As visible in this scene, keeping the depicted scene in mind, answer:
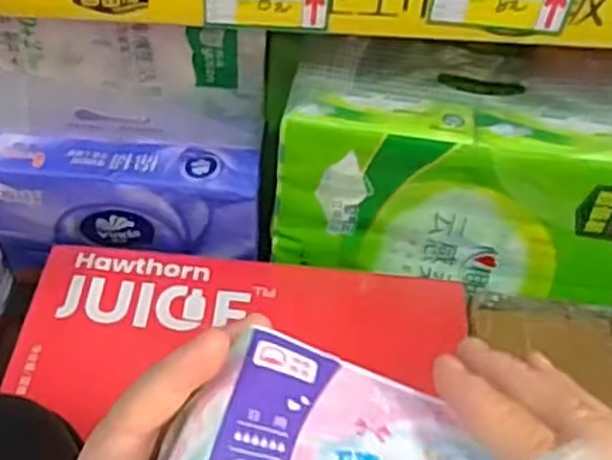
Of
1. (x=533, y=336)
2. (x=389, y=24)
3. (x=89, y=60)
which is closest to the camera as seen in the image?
(x=389, y=24)

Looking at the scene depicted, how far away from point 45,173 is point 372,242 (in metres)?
0.303

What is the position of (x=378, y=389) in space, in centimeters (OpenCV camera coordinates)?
(2.3, 5.3, 26.6)

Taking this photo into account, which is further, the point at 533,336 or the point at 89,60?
the point at 89,60

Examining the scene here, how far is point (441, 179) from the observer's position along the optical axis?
67.6 cm

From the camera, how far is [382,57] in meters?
0.685

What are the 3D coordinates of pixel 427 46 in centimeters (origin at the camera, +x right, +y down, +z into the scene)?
(9.6, -15.1, 68.9)

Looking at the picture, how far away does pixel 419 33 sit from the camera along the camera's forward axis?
58.6cm

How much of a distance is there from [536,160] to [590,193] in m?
0.051

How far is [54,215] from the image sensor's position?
0.738m

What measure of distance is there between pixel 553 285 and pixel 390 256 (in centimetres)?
13.6

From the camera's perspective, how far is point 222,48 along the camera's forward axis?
729 mm

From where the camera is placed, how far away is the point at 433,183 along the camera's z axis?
0.680 meters

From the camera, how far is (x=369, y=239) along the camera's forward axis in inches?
28.51

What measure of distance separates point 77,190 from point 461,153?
337 millimetres

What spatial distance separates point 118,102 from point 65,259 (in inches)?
5.91

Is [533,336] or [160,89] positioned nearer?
[533,336]

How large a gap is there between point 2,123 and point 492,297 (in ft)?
1.509

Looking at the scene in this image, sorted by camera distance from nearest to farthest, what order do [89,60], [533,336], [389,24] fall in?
[389,24] → [533,336] → [89,60]

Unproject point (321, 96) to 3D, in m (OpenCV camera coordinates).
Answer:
(0.010, -0.110, 0.673)

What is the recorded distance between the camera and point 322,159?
66.9cm

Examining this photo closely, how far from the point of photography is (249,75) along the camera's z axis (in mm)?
755

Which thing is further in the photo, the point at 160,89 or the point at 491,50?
the point at 160,89
